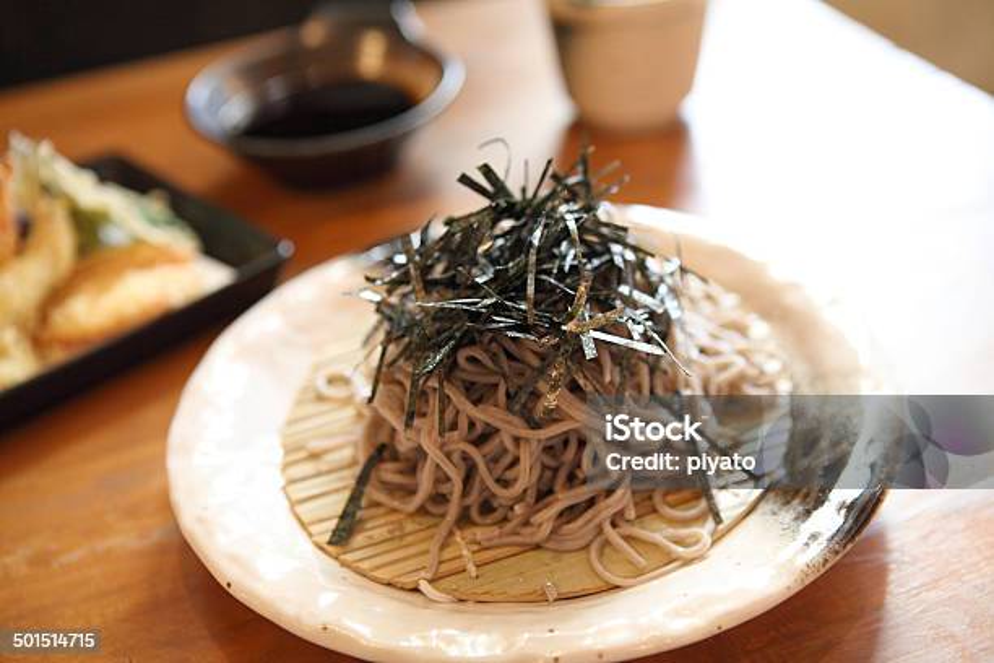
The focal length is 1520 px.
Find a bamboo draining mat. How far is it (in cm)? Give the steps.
Position in the image: (413, 532)
Opposite edges: (283, 470), (669, 561)
Span in the image = √((669 − 283)² + (561 − 470)²) = 397 px
Real span ≈ 13.7 cm
Distance = focal length × real span ÷ span in the image = 1520 × 13.7 ÷ 397 = 52.5 cm
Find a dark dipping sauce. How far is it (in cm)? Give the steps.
Position in the image: (328, 109)
Opposite edges: (241, 132), (410, 96)
Span in the image = √((410 − 241)² + (132 − 96)²) = 173 px
Real span ≈ 9.0 cm
Distance = focal length × real span ÷ span in the image = 1520 × 9.0 ÷ 173 = 79.1 cm
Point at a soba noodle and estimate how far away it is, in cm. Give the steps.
Position in the image: (553, 454)
Opposite edges: (367, 496), (783, 376)
Span in the image = √((783 − 367)² + (496 − 376)²) = 433 px
Real span ≈ 15.0 cm
Distance = focal length × real span ÷ span in the image = 1520 × 15.0 ÷ 433 = 52.7 cm
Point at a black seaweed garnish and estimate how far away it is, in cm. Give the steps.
Position in the image: (527, 283)
Opposite edges: (377, 299), (679, 267)
Span in the image = √((679 − 377)² + (299 − 267)²) = 304 px
Real span ≈ 10.7 cm
Distance = focal length × real span ÷ span in the image = 1520 × 10.7 ÷ 304 = 53.5 cm
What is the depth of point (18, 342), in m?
0.654
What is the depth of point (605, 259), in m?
0.538
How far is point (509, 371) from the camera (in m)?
0.521
